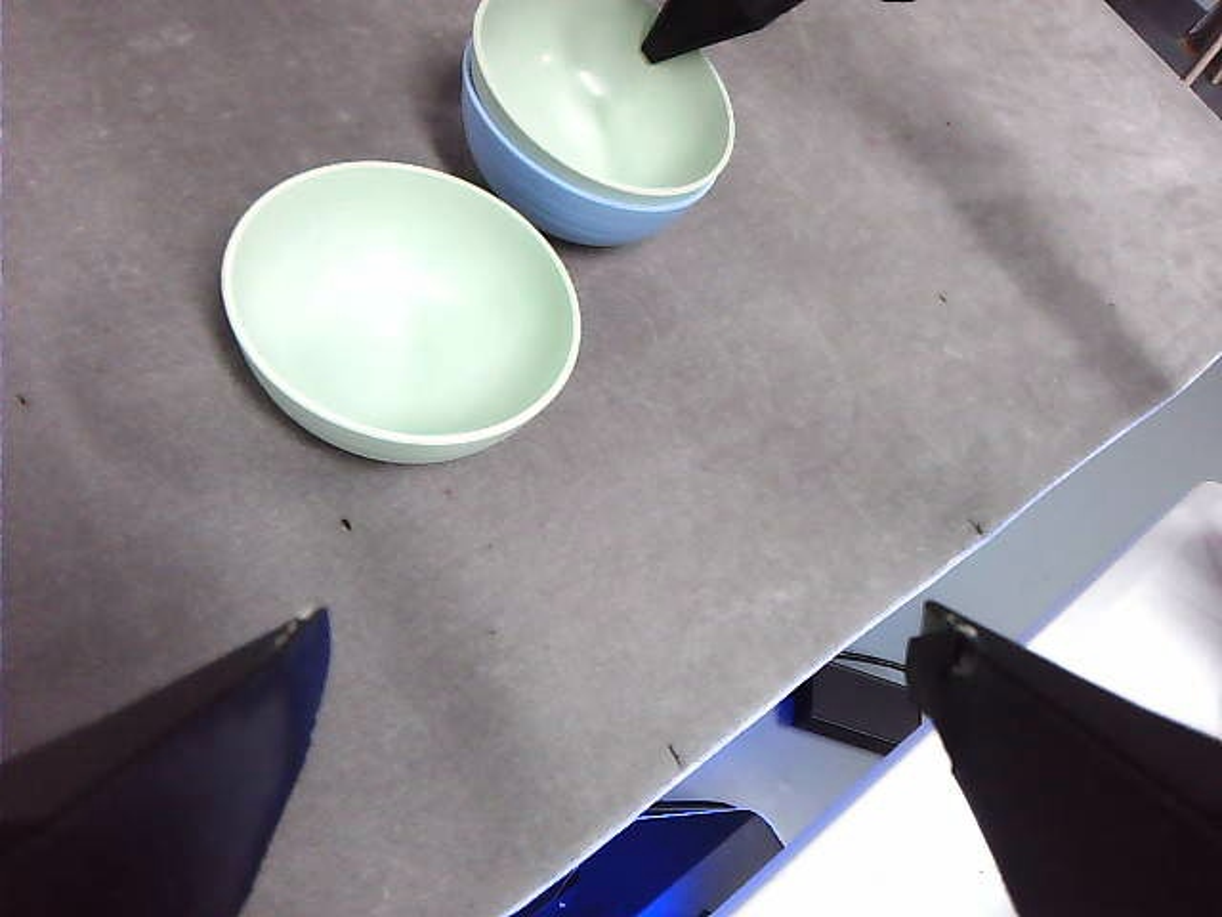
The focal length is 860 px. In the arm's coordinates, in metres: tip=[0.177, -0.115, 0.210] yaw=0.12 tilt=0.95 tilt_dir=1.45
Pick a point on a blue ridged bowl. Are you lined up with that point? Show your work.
Blue ridged bowl: at (552, 201)
Going straight down, the gripper lands at: (436, 840)
Offset right in the picture ~ 0.016 m
Offset up in the picture ~ 0.267 m
Picture right, in the arm's axes = (cos(yaw), sin(yaw)) = (cos(0.12), sin(0.12)) = (0.993, 0.120)
Picture up, in the arm's axes = (-sin(yaw), cos(yaw)) = (-0.120, 0.993)
Move = offset right * picture right + offset up * picture up = 0.016 * (0.993, 0.120) + 0.267 * (-0.120, 0.993) = (-0.016, 0.267) m
Target = tip + move = (0.177, -0.115) + (-0.016, 0.267) = (0.161, 0.152) m
Distance to move = sqrt((-0.016)**2 + 0.267**2) = 0.267 m
Lined up (within 0.02 m)? 0.267 >= 0.02, so no
